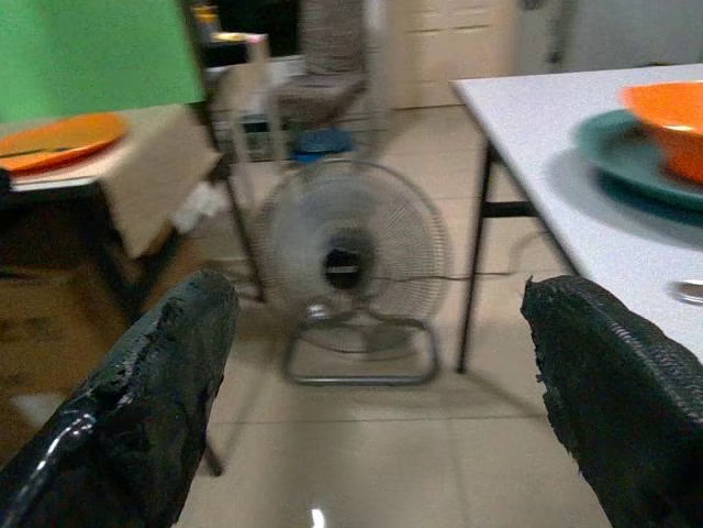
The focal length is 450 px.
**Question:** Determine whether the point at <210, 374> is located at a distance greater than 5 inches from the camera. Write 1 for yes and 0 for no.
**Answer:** 0

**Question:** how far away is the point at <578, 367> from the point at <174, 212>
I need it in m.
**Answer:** 0.721 metres

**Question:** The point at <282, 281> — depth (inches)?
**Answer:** 40.5 inches

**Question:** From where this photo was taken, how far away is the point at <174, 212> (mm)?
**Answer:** 716 millimetres

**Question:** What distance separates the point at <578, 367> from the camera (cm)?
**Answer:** 7.8 centimetres

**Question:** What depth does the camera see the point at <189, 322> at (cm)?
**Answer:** 7.6 centimetres

